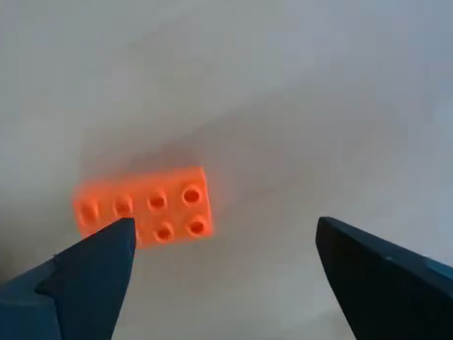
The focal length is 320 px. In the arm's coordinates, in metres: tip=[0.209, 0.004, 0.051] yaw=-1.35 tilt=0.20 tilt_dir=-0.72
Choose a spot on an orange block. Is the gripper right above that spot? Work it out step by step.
Orange block: pixel (146, 206)
Going straight down, the gripper lands at: (199, 198)
Error right in the picture ≈ -0.024 m
Error up in the picture ≈ -0.004 m
Picture right, in the arm's axes = (cos(yaw), sin(yaw)) = (cos(-1.35), sin(-1.35)) = (0.219, -0.976)
Picture up, in the arm's axes = (-sin(yaw), cos(yaw)) = (0.976, 0.219)
Move = error right × picture right + error up × picture up = -0.024 × (0.219, -0.976) + (-0.004) × (0.976, 0.219) = (-0.009, 0.023) m
Target = tip + move = (0.209, 0.004) + (-0.009, 0.023) = (0.200, 0.027) m
Distance to move = √((-0.009)² + 0.023²) = 0.025 m
Lined up (within 0.02 m)? 0.025 ≥ 0.02, so no
